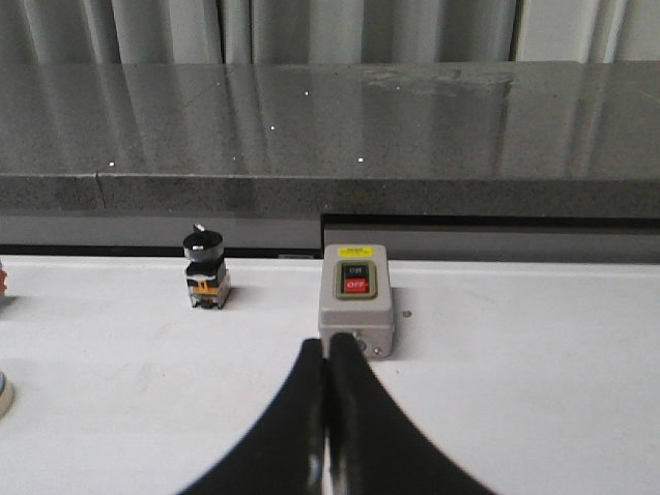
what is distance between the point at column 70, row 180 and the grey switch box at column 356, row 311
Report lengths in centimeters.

~32.1 centimetres

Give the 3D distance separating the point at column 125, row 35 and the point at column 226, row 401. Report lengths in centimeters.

~90.5 centimetres

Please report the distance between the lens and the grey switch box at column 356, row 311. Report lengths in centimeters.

~38.3 centimetres

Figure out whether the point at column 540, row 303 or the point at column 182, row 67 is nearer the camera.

the point at column 540, row 303

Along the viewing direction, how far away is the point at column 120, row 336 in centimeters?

~43.7 centimetres

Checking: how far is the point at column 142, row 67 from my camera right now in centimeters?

~95.0 centimetres

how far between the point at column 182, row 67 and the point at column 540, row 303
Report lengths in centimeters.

~76.9 centimetres

